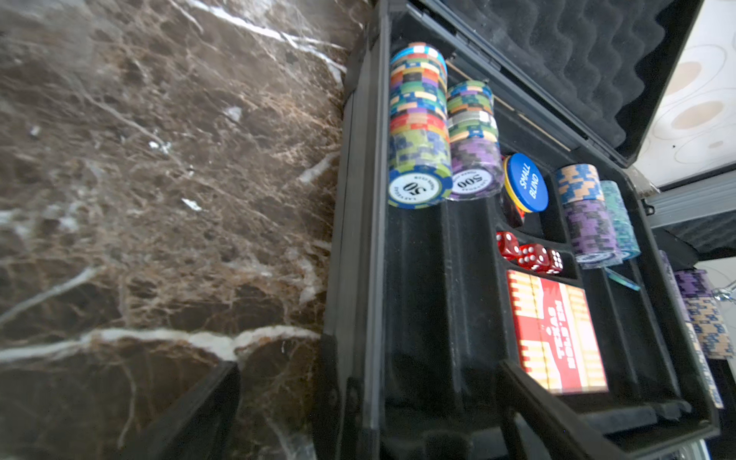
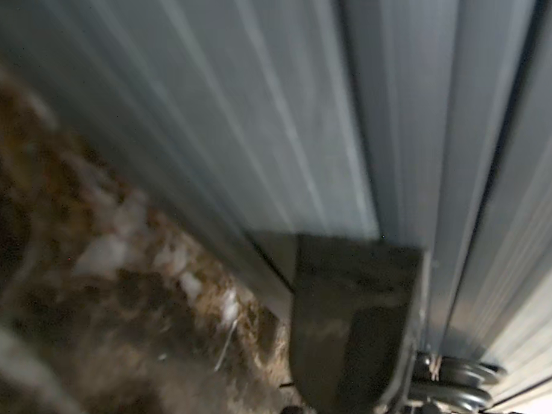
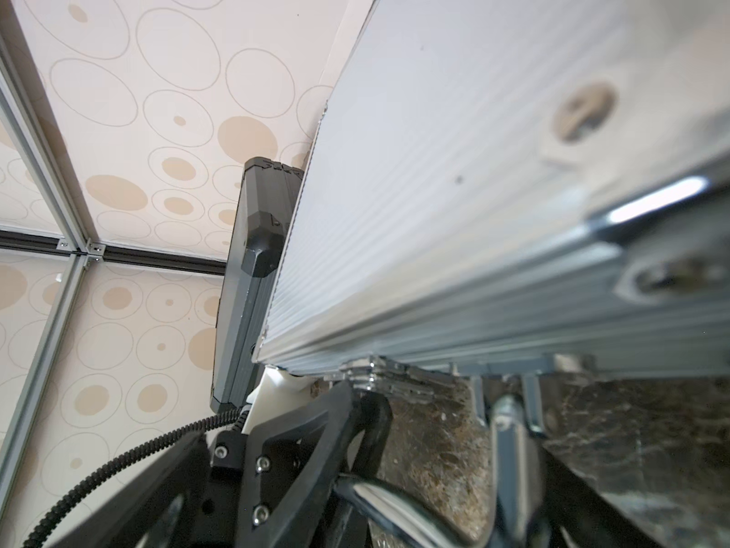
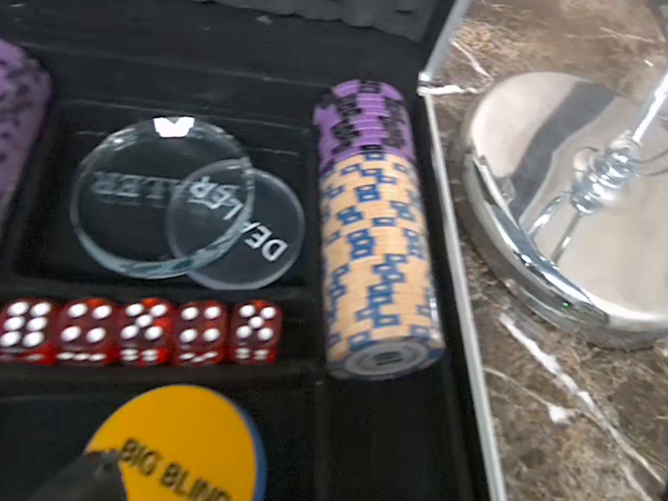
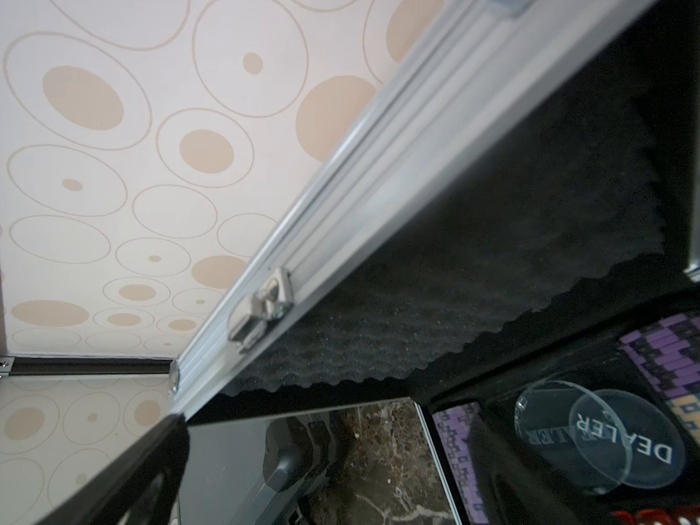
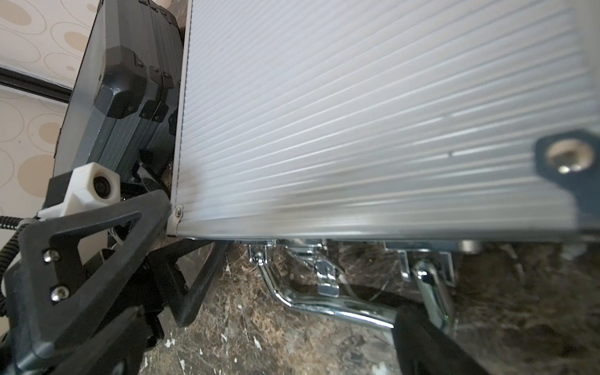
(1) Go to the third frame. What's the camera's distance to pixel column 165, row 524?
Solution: 7.9 cm
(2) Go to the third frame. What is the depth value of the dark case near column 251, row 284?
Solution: 33.2 cm
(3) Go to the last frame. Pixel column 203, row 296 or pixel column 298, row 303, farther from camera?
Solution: pixel column 203, row 296
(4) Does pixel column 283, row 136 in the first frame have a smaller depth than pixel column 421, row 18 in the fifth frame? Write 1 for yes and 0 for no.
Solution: 1
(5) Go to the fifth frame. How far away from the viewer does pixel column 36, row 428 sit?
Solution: 56.9 cm
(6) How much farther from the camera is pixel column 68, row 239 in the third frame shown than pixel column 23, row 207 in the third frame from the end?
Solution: 46.9 cm
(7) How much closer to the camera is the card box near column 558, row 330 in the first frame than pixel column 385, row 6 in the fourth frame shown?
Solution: 6.6 cm
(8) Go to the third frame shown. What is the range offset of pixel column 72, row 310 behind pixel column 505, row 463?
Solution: 61.1 cm
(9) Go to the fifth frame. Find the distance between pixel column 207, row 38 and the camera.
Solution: 24.5 cm
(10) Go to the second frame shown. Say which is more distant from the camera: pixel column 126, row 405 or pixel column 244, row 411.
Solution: pixel column 244, row 411
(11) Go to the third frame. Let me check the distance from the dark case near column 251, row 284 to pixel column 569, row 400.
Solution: 29.4 cm
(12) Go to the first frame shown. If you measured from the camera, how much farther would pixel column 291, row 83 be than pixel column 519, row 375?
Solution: 7.1 cm
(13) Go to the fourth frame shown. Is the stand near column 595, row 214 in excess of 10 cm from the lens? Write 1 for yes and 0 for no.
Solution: 1
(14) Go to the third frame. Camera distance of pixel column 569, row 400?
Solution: 12.6 cm
